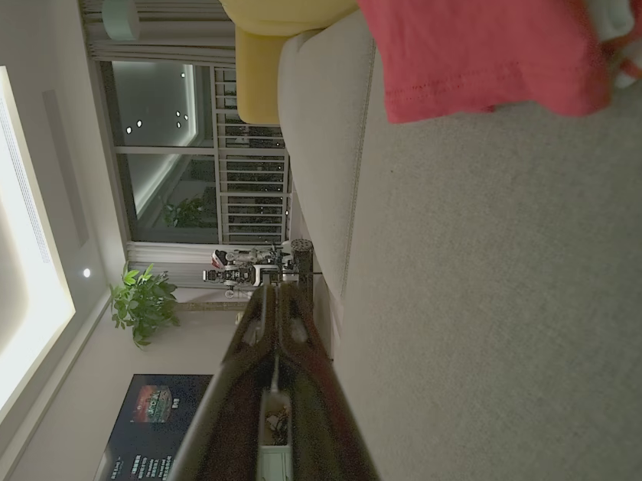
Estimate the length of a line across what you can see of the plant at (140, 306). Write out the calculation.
True size ≈ 72.9 cm
Endpoints: (114, 323), (173, 285)
Apparent size = sqrt((173 - 114)^2 + (323 - 285)^2) = 70 px
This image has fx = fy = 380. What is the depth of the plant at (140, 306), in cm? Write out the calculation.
Distance = focal length * true size / apparent size = 380 * 72.9 / 70 = 395.7 cm
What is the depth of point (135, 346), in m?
3.76
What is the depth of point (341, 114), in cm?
64.8
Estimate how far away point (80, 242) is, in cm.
394.1
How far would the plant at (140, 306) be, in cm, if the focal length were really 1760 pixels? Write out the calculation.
Distance = focal length * true size / apparent size = 1760 * 72.9 / 70 = 1832.9 cm
